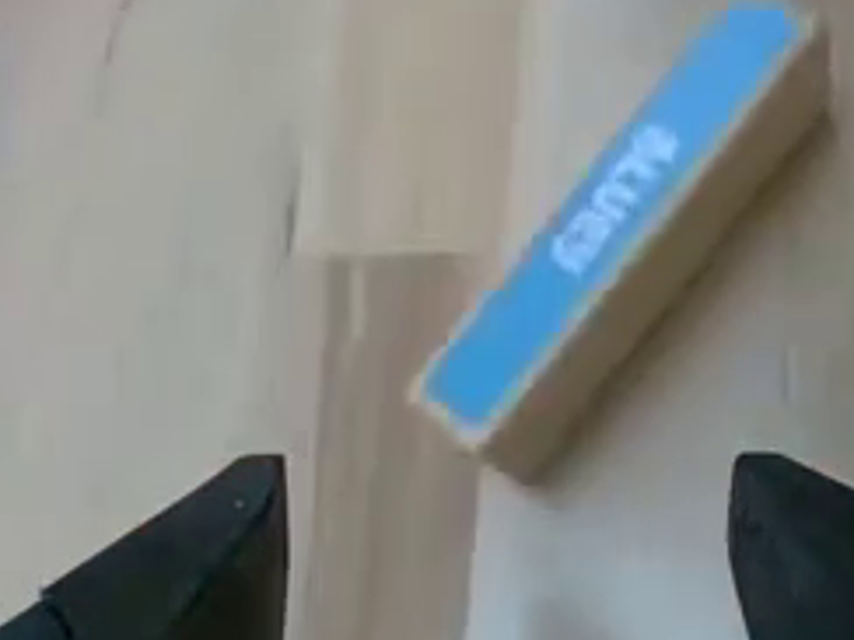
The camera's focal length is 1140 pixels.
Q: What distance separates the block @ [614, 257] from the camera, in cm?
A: 15.5 cm
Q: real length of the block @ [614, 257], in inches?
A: 3.0 in
